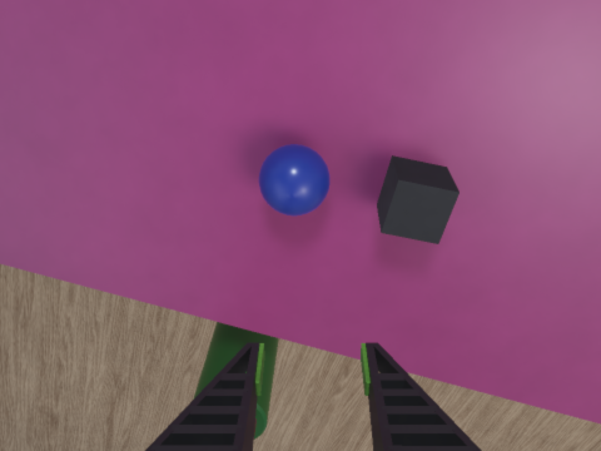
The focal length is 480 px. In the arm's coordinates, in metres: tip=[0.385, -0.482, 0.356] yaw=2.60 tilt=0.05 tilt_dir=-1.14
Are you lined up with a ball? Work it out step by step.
Ball: at (294, 179)
Going straight down, the gripper lands at: (324, 110)
Offset right in the picture: about -0.021 m
Offset up in the picture: about -0.035 m
Picture right, in the arm's axes = (cos(yaw), sin(yaw)) = (cos(2.60), sin(2.60)) = (-0.857, 0.516)
Picture up, in the arm's axes = (-sin(yaw), cos(yaw)) = (-0.516, -0.857)
Move = offset right * picture right + offset up * picture up = -0.021 * (-0.857, 0.516) + (-0.035) * (-0.516, -0.857) = (0.036, 0.019) m
New position = tip + move = (0.385, -0.482) + (0.036, 0.019) = (0.421, -0.463) m
Distance to move = sqrt(0.036^2 + 0.019^2) = 0.041 m
Lined up (within 0.02 m)? 0.041 >= 0.02, so no
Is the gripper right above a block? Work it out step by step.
Block: at (416, 199)
Going straight down, the gripper lands at: (324, 110)
Offset right in the picture: about 0.071 m
Offset up in the picture: about -0.053 m
Picture right, in the arm's axes = (cos(yaw), sin(yaw)) = (cos(2.60), sin(2.60)) = (-0.857, 0.516)
Picture up, in the arm's axes = (-sin(yaw), cos(yaw)) = (-0.516, -0.857)
Move = offset right * picture right + offset up * picture up = 0.071 * (-0.857, 0.516) + (-0.053) * (-0.516, -0.857) = (-0.033, 0.082) m
New position = tip + move = (0.385, -0.482) + (-0.033, 0.082) = (0.352, -0.400) m
Distance to move = sqrt((-0.033)^2 + 0.082^2) = 0.088 m
Lined up (within 0.02 m)? 0.088 >= 0.02, so no
